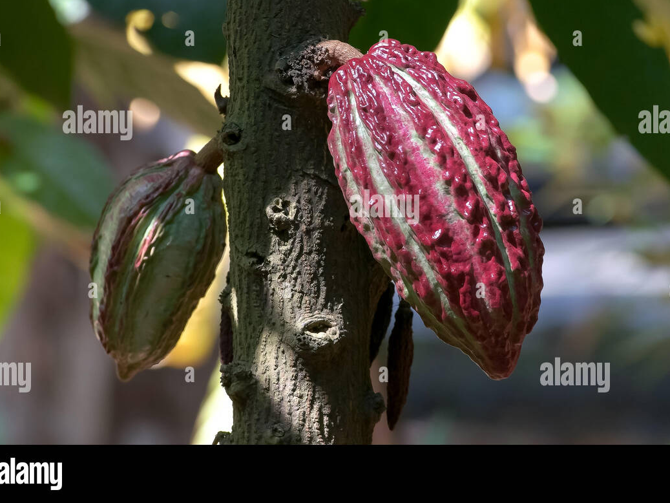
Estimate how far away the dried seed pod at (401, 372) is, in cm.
86.7
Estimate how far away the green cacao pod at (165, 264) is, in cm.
89.3
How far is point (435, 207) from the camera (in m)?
0.804
